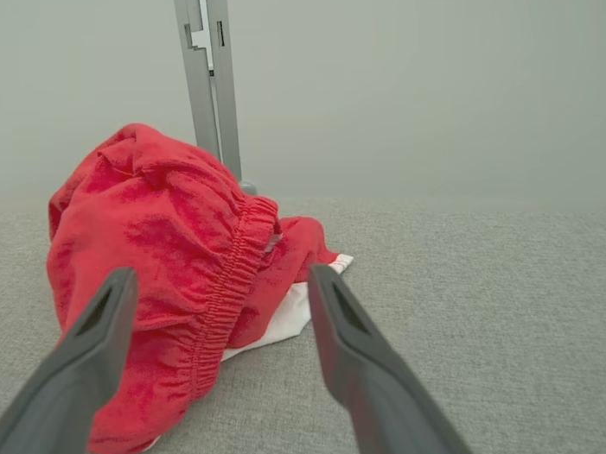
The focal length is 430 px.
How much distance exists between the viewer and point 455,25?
2.086 feet

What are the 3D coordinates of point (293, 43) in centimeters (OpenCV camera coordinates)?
(-1.5, -26.9, 65.0)

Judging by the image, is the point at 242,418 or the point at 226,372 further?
the point at 226,372

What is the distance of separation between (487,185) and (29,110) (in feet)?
2.588

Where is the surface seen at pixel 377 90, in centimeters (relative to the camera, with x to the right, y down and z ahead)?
(10.6, -20.2, 68.0)

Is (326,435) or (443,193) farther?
(443,193)

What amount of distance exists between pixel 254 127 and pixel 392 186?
0.247m

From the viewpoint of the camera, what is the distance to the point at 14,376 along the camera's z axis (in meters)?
0.216

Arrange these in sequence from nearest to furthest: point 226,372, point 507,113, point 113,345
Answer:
point 113,345 < point 226,372 < point 507,113

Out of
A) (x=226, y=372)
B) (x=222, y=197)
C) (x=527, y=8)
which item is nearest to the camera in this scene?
(x=222, y=197)

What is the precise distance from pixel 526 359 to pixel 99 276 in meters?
0.218

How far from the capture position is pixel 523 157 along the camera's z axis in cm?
72.6

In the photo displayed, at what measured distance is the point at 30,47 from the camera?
25.52 inches

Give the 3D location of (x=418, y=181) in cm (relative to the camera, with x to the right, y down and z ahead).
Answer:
(18.1, -7.2, 75.1)

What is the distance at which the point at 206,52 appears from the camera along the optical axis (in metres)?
0.658

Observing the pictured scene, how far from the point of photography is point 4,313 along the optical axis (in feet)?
0.855

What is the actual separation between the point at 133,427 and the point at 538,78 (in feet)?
2.267

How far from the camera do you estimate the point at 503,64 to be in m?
0.660

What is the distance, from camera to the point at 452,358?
243mm

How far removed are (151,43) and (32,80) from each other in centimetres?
23.5

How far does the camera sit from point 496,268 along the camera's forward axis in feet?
1.036

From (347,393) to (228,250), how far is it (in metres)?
0.117

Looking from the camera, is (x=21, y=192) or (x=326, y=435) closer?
(x=326, y=435)
